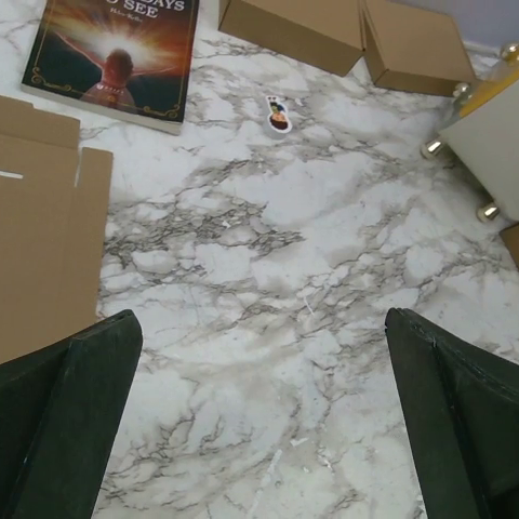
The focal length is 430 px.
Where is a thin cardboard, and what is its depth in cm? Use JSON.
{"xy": [317, 32], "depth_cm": 51.4}
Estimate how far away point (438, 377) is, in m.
0.104
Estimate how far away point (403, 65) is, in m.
0.600
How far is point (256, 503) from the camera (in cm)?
36.7
